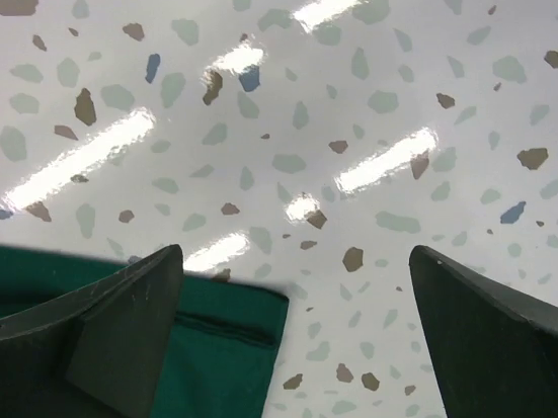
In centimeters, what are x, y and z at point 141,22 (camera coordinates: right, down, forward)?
(-7.4, -10.0, 21.5)

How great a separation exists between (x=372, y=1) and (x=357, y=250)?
0.15 m

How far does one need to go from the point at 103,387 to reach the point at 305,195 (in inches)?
6.94

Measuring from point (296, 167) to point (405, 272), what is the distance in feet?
0.35

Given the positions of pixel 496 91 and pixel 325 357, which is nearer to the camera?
pixel 496 91

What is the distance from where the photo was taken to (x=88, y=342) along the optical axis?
0.282 feet

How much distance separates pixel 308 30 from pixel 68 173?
0.17 meters

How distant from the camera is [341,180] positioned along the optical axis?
0.814 feet

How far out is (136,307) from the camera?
0.360 ft

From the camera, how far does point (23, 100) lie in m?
0.23

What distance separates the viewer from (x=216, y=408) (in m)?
0.32

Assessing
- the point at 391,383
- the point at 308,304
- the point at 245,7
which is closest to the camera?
the point at 245,7

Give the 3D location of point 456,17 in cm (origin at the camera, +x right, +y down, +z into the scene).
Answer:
(9.8, -10.6, 21.3)

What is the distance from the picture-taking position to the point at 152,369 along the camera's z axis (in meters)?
0.12

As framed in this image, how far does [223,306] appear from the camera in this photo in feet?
0.92

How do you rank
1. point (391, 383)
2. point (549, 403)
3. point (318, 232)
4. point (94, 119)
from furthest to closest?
point (391, 383)
point (318, 232)
point (94, 119)
point (549, 403)

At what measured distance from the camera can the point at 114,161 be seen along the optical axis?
0.799 ft

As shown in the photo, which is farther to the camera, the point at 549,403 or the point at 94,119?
the point at 94,119

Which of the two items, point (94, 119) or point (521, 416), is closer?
point (521, 416)

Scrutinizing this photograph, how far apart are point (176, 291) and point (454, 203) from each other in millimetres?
189

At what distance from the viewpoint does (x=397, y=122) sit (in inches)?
9.23

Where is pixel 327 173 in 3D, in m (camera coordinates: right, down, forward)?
(0.030, -0.022, 0.246)
